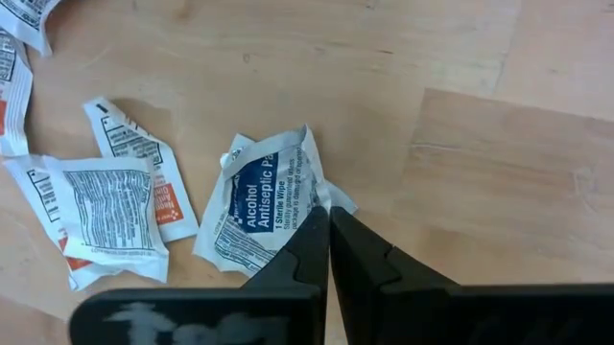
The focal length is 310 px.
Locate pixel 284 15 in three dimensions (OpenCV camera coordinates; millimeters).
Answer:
(-7, -51, 103)

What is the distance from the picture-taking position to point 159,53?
114mm

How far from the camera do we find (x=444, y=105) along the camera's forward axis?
9.8 centimetres

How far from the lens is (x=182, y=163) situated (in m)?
0.12

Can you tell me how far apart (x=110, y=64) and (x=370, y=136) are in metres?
0.10

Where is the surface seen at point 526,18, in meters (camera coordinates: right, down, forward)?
(0.064, -0.044, 0.089)

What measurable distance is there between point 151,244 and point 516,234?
0.442ft

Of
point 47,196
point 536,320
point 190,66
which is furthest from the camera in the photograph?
point 47,196

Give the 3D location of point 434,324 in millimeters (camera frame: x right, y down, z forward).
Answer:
(18, 21, 42)

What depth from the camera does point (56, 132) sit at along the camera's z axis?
130mm

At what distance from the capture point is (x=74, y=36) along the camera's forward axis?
0.394 feet

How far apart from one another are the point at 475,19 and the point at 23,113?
0.567 feet

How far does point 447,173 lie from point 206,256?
0.09 meters

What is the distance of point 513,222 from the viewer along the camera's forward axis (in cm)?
9.9

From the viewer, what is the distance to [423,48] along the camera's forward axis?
0.10 metres

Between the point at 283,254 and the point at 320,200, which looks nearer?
the point at 283,254

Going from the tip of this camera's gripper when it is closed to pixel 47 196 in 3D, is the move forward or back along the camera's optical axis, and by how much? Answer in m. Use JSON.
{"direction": "forward", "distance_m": 0.024}

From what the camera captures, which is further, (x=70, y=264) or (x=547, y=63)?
(x=70, y=264)

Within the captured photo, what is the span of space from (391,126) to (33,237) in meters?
0.17

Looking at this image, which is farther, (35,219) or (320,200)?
(35,219)

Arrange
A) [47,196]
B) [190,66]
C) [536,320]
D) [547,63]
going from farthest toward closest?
[47,196]
[190,66]
[547,63]
[536,320]

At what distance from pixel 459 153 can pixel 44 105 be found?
162 mm

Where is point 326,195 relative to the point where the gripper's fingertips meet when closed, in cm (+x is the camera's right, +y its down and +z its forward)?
(-0.3, -0.9, 0.0)

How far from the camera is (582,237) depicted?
0.10 m

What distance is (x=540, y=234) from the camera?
0.322 feet

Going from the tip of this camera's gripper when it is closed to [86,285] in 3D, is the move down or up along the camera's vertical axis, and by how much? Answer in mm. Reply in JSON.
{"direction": "down", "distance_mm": 34}

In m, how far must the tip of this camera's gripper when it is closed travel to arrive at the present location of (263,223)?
0.03
